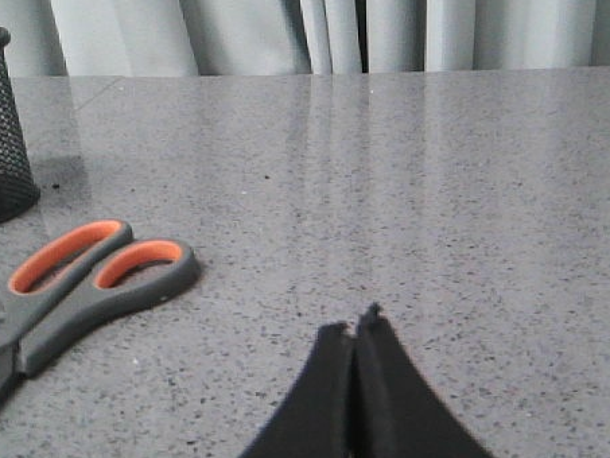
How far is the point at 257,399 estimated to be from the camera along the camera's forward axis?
0.239 metres

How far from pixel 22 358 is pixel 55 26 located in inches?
20.55

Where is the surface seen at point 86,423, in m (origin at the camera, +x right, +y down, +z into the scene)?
(-0.074, 0.066, 0.237)

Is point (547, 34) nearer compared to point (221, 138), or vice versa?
point (221, 138)

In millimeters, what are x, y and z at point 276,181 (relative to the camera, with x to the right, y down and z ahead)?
(-18, -30, 411)

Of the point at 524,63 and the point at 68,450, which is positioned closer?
the point at 68,450

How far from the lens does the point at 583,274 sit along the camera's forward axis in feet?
0.960

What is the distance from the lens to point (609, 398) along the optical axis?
22.4 cm

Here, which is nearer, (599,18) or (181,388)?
(181,388)

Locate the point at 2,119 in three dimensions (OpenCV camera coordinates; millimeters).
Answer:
(-163, -60, 371)

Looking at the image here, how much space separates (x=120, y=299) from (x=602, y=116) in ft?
1.228

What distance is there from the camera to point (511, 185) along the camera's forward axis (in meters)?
0.382

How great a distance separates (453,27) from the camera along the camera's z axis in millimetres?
626

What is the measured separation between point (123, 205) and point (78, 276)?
0.097 m

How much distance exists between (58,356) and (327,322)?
0.106 m

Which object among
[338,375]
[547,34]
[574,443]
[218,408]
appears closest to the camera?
[338,375]

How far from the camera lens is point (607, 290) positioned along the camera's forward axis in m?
0.279

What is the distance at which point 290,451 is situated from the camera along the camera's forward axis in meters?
0.076

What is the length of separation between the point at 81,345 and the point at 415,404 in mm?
219

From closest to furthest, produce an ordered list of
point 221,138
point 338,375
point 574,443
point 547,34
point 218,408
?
point 338,375, point 574,443, point 218,408, point 221,138, point 547,34

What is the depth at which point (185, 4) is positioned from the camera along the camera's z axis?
662mm

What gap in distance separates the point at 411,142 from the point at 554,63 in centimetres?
25.9

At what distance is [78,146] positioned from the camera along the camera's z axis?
1.619ft
